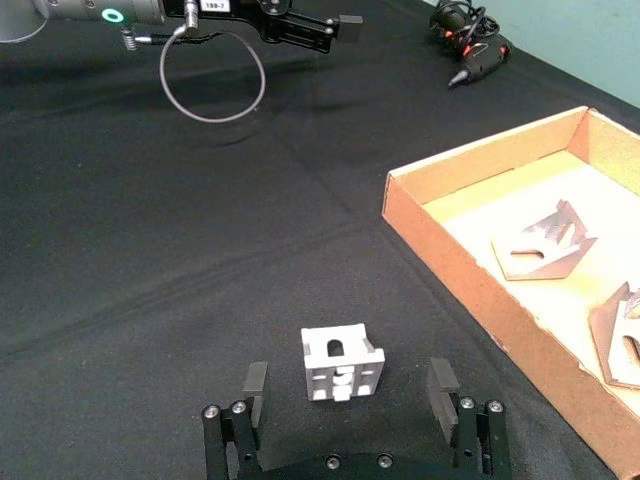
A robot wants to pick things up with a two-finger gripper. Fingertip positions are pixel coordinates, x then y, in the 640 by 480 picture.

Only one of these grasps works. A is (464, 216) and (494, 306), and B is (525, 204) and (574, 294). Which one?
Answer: B

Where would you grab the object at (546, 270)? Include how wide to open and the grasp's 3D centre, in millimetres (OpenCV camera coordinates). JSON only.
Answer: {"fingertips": [[532, 212], [568, 282]], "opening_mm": 60, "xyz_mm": [148, 3, 252]}

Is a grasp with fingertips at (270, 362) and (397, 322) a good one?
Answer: No

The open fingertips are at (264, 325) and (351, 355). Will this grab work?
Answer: No

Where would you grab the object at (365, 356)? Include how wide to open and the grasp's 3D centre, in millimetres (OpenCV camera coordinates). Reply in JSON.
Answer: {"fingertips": [[281, 393], [399, 380]], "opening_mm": 58, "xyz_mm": [11, 72, 192]}

